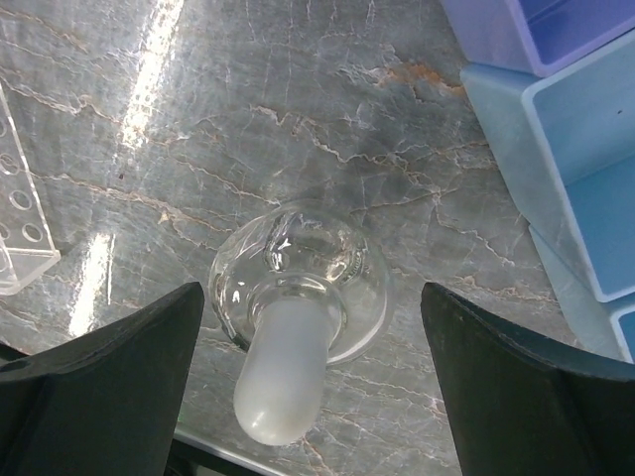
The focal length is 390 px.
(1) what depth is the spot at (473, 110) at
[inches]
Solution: 6 inches
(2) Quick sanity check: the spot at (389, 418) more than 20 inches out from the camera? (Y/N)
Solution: N
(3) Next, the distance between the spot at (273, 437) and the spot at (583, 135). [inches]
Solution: 7 inches
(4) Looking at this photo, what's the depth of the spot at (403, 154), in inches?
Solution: 7 inches
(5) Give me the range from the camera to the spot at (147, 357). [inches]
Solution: 4 inches
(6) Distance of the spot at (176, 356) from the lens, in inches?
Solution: 5 inches
